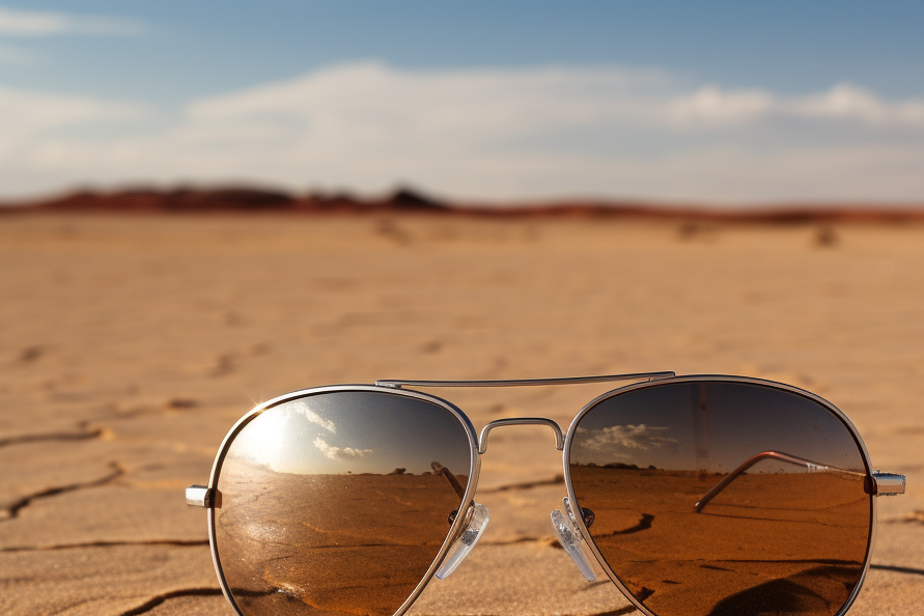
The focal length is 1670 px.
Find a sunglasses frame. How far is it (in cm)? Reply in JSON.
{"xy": [562, 441], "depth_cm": 33.3}
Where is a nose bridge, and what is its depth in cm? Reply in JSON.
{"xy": [520, 421], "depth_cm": 32.5}
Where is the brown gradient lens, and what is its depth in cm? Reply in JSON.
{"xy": [725, 507], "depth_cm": 33.5}
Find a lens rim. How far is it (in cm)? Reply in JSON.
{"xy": [618, 580], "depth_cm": 33.7}
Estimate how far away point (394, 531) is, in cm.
33.1
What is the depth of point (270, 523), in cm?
33.4
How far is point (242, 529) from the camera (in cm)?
33.5
